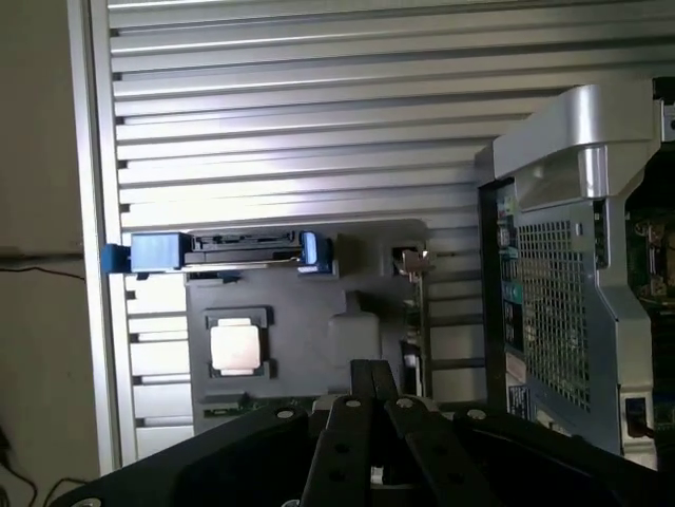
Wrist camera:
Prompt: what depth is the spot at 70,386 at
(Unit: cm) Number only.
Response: 127.8

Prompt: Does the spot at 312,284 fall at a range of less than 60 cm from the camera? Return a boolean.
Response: True

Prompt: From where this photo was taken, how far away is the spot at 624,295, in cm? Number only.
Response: 21.5

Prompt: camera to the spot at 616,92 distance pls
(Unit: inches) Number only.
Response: 8.0

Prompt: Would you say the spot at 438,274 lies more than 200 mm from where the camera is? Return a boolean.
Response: True

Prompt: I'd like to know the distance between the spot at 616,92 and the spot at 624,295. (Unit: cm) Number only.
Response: 10.3

